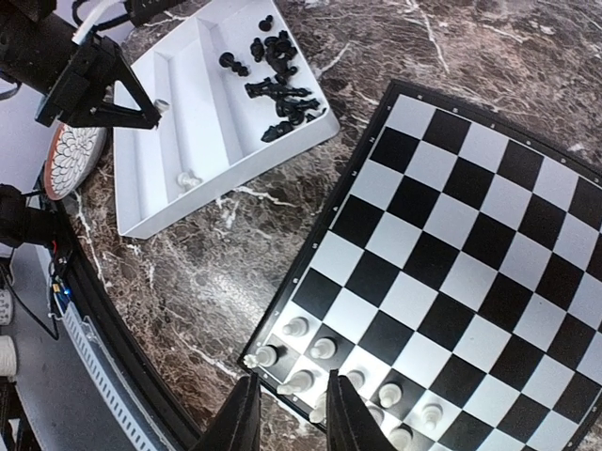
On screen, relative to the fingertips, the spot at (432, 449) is lower.
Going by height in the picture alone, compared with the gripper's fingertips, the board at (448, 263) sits higher.
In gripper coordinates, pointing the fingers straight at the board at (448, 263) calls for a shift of 10.8 centimeters right and 2.5 centimeters down.
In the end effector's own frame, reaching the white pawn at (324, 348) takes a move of 2.3 centimeters right, 8.9 centimeters down and 10.1 centimeters forward.
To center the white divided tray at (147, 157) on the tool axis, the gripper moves 19.0 centimeters left and 0.2 centimeters up.
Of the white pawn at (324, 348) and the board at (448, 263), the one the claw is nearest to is the white pawn.
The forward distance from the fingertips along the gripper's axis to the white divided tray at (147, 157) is 32.2 centimeters.
